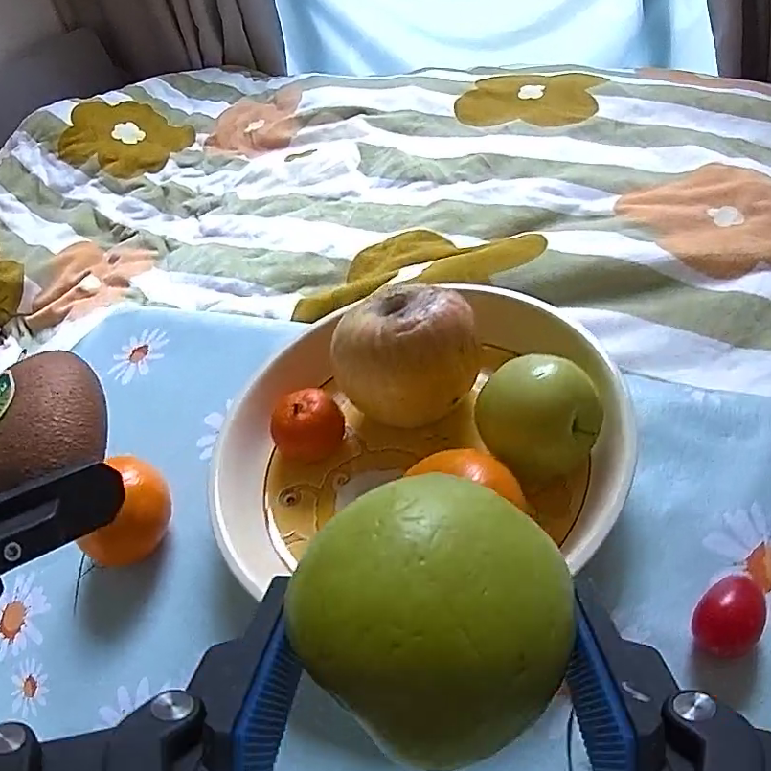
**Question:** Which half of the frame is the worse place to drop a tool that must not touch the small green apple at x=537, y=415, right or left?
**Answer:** right

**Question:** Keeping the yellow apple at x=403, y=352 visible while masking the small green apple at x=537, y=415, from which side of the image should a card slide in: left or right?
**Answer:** right

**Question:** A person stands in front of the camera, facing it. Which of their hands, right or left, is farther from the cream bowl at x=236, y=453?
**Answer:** left

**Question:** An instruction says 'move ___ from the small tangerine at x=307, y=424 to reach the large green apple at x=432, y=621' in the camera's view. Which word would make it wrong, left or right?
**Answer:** left

